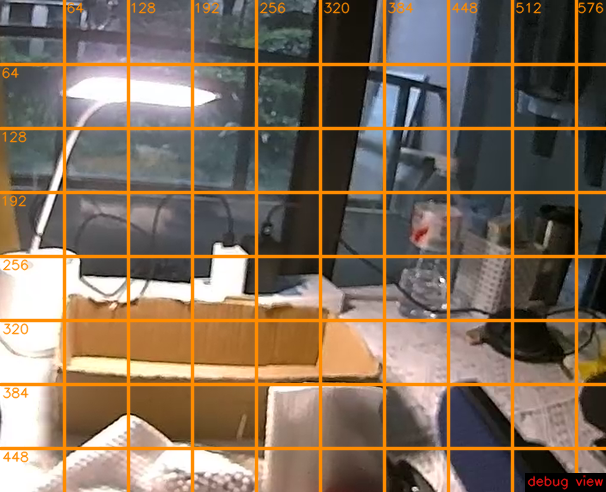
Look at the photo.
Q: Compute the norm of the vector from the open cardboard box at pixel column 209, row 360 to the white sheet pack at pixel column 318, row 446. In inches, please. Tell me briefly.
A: Around 7.7 inches.
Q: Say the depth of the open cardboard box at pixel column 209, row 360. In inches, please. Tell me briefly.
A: I'd estimate 19.7 inches.
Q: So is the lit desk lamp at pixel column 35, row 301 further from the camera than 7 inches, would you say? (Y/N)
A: Y
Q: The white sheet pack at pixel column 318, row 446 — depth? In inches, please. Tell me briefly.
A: It's about 13.1 inches away.
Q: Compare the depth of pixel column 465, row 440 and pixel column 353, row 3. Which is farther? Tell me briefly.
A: I'd go with pixel column 353, row 3.
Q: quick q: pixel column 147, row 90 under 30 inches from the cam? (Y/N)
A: Y
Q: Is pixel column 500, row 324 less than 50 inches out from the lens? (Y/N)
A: Y
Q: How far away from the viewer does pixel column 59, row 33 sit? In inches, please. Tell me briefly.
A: It's about 24.1 inches away.
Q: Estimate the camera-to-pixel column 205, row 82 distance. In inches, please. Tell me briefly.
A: Maybe 16.6 inches.
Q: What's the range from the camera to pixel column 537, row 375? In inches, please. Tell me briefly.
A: Pixel column 537, row 375 sits about 23.4 inches away.
